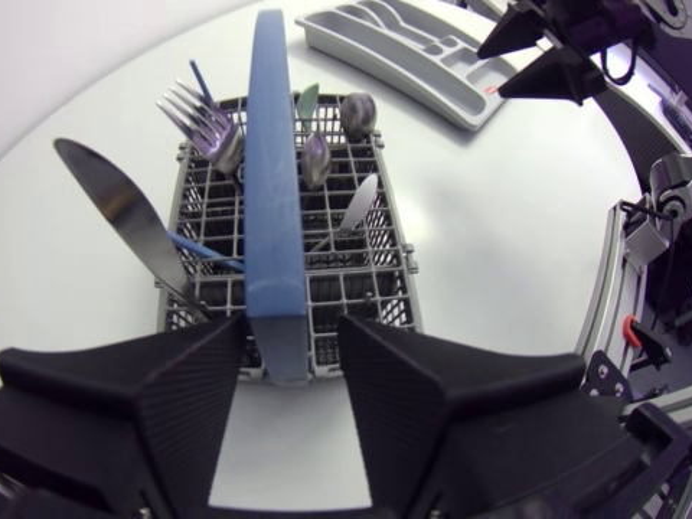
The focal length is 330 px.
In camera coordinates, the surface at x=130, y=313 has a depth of 0.271m.
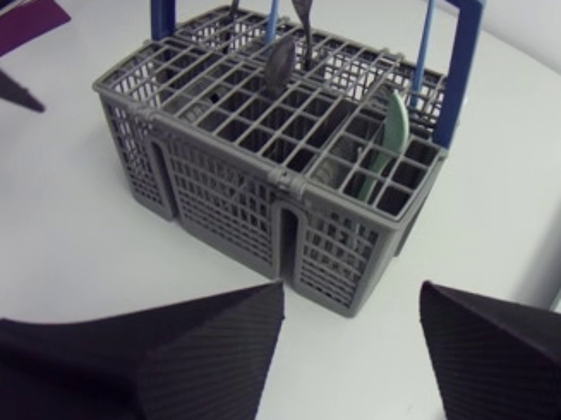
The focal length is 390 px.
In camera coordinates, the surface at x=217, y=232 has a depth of 0.275m.
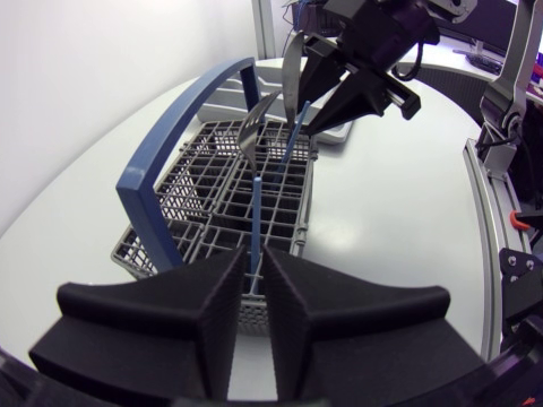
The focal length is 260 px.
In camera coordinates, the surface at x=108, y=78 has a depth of 0.557m.
